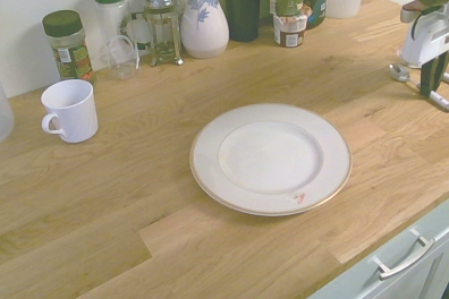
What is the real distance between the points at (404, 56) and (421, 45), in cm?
3.6
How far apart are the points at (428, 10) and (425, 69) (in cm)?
13.4
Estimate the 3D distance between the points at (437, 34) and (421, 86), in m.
0.13
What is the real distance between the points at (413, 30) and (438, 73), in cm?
16.7
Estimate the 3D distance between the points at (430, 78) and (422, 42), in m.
0.12
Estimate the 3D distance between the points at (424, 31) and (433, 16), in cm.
4.3
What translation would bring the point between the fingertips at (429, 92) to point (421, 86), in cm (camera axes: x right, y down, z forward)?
-2.1, -1.0, -1.5
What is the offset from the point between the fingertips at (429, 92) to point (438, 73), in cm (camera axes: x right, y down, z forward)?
1.0, -3.6, -1.8
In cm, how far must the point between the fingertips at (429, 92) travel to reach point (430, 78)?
5.2
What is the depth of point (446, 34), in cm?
77.0
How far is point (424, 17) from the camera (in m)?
0.73
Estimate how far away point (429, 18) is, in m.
0.74
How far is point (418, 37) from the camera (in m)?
0.73
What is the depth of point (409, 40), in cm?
74.3
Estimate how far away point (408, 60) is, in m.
0.76
